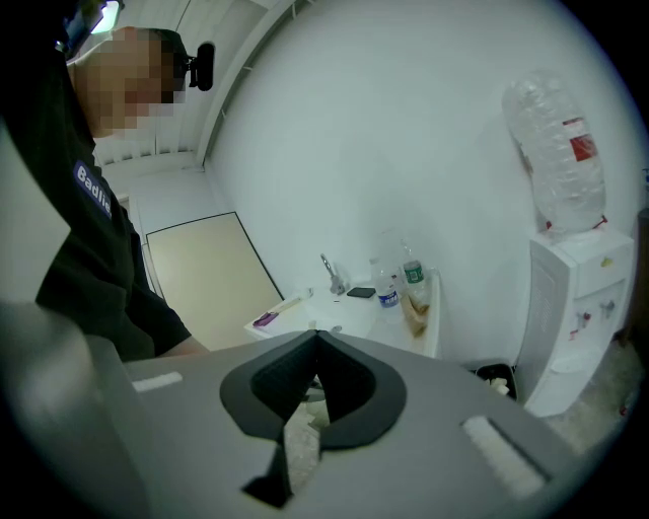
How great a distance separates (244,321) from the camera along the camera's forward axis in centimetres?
113.0

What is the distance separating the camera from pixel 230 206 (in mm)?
1455

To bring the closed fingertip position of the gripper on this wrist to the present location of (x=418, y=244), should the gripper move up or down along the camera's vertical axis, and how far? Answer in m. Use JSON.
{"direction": "up", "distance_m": 0.099}

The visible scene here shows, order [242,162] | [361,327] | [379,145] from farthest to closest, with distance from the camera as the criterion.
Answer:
[242,162], [361,327], [379,145]

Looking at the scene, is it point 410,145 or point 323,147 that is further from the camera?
point 323,147

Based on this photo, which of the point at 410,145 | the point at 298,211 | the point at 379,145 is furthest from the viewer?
the point at 298,211

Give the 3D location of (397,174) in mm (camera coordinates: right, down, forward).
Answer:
(303, -332, 550)

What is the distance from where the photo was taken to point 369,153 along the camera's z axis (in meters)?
0.580

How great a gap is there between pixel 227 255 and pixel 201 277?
0.961 feet

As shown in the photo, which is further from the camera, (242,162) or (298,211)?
(242,162)

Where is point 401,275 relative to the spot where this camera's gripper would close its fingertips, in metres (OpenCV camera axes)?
(0.340, 0.031, 0.503)

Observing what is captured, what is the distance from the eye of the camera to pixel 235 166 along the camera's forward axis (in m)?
1.206

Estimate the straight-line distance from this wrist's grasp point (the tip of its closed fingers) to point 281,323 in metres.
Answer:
0.890

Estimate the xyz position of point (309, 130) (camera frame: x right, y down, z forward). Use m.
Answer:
(-0.072, -0.686, 0.698)

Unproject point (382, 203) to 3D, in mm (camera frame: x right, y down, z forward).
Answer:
(262, -230, 627)

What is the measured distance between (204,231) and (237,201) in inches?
16.89

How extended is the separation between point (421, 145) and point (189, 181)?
223.7 cm

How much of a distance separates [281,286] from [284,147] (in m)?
1.090

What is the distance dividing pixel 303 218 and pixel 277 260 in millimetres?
483

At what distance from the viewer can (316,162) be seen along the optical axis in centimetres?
74.8

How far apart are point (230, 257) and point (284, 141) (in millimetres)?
1035

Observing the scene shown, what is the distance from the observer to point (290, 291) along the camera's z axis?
1.279 m

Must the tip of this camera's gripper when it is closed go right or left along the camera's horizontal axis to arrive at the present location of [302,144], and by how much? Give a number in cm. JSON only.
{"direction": "left", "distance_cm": 10.8}

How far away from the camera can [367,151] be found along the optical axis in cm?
58.3

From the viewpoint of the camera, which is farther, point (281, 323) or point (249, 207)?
point (249, 207)

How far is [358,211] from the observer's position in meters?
0.708

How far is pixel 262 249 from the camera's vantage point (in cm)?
133.2
